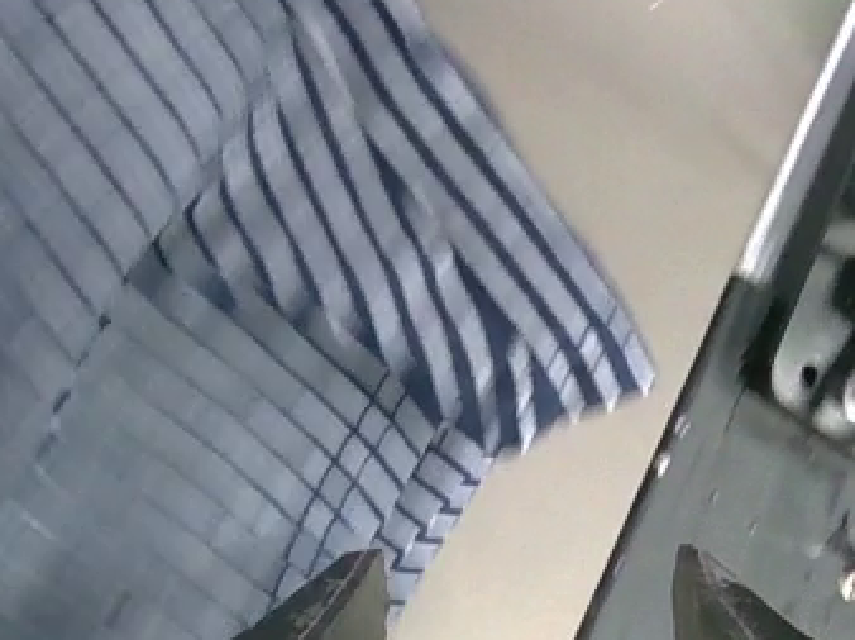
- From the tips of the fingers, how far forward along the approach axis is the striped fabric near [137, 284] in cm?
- About 3.7 cm.
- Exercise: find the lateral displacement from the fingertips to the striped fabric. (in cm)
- Left by 6.1 cm.
